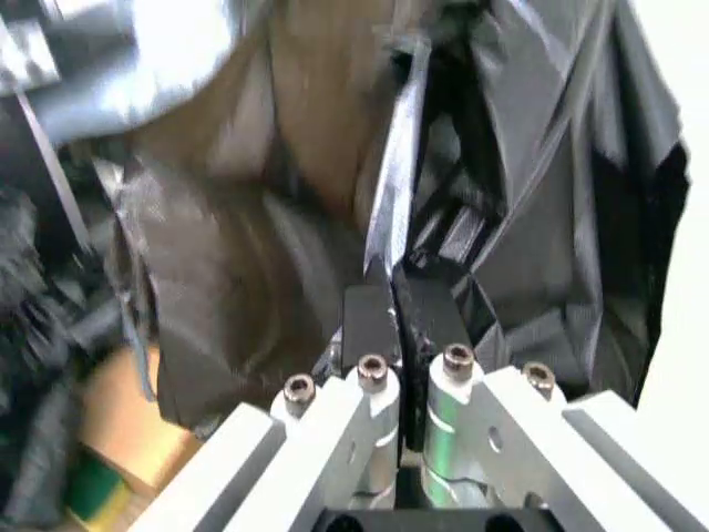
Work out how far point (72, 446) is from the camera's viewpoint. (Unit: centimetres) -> 59.5
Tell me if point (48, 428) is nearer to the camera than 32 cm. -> Nope.
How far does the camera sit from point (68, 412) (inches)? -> 23.8
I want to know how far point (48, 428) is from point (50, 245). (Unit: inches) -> 20.1
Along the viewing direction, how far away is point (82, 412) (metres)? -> 0.665
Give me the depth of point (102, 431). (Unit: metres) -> 0.639
